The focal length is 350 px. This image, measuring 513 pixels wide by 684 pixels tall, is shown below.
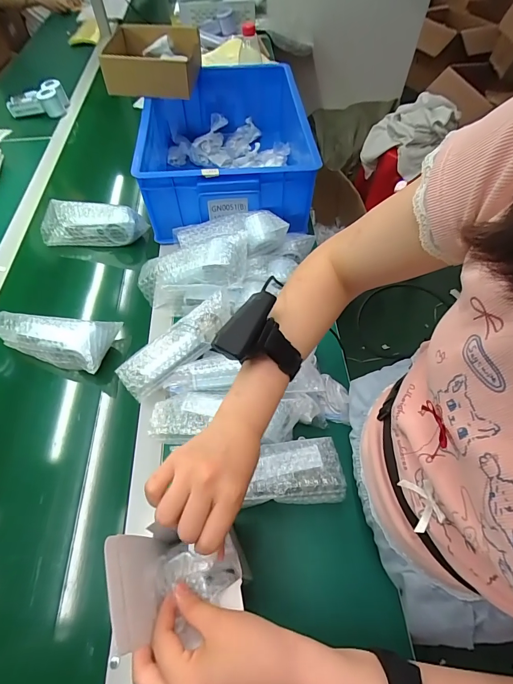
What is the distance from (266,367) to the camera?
340 millimetres

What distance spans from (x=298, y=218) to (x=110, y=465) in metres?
0.582

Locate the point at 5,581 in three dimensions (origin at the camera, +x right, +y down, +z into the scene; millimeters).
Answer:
(-544, 519, 766)

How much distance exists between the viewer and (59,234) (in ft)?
2.443

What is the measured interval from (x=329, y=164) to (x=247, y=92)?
0.793 metres

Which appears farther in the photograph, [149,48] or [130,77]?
[149,48]

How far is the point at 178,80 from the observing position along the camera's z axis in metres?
0.744

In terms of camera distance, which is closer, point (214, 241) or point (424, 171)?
point (424, 171)

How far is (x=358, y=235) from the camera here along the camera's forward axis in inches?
12.71

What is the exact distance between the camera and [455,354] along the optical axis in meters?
0.230

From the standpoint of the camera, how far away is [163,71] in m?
0.718

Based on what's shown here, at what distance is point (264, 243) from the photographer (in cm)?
63.2

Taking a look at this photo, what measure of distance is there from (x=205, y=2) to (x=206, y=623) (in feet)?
5.063

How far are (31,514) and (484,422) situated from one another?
3.293 ft

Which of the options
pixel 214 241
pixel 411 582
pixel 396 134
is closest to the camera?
pixel 411 582

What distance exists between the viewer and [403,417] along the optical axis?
32.6cm

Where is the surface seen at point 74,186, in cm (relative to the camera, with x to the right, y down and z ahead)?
(-71.3, -60.8, 138.5)

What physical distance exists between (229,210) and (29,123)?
81.8cm

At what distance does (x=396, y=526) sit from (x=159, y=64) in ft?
2.876

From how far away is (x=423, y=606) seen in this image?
0.367 m

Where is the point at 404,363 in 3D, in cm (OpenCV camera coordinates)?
(19.3, 2.8, 46.1)

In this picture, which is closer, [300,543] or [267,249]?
[300,543]

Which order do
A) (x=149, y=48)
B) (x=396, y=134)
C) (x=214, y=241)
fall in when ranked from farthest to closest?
(x=396, y=134) → (x=149, y=48) → (x=214, y=241)
